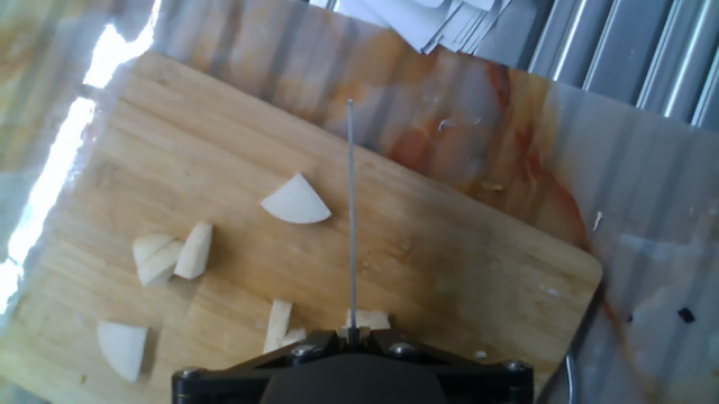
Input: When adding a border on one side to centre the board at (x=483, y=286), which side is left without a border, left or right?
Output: left
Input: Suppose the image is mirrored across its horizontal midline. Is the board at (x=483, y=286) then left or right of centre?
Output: right
